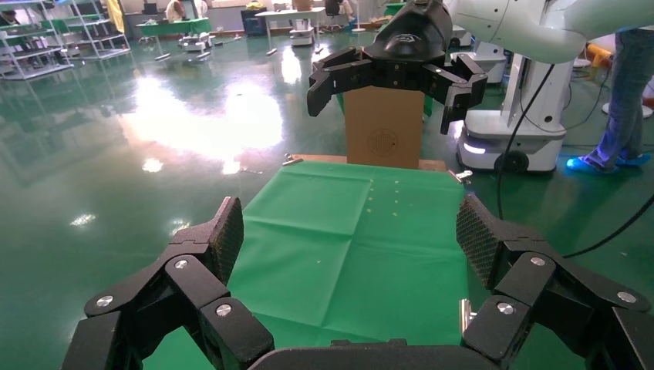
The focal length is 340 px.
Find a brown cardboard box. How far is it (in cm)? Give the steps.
Location: (382, 109)
Edges: (346, 124), (421, 129)
Size in the image = √((421 - 346)² + (129 - 124)²) = 75 px
Actual size ≈ 39.0 cm
Distance from the camera = focal length · actual size / size in the image = 340 · 39.0 / 75 = 176.8 cm
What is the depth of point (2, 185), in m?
2.438
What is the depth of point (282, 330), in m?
0.621
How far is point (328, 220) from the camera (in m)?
0.890
